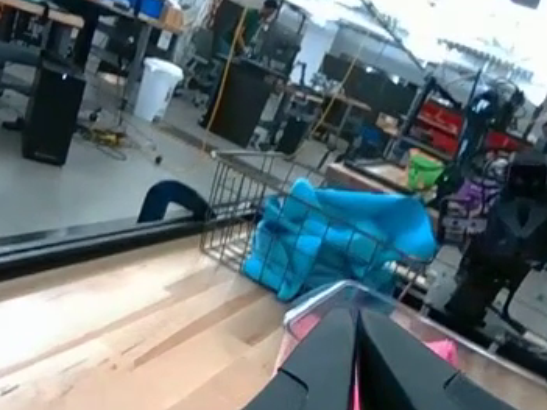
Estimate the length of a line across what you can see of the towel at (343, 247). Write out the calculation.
Real span ≈ 20.4 cm
Edges: (254, 234), (424, 260)
Span in pixels = √((424 - 254)² + (260 - 234)²) = 172 px
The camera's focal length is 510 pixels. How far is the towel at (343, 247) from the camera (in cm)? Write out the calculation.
Distance from the camera = focal length · real span / span in pixels = 510 · 20.4 / 172 = 60.5 cm
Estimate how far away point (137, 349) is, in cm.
40.6
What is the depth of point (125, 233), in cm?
56.3
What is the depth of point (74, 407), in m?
0.326
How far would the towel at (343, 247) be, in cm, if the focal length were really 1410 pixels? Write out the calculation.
Distance from the camera = focal length · real span / span in pixels = 1410 · 20.4 / 172 = 167.2 cm
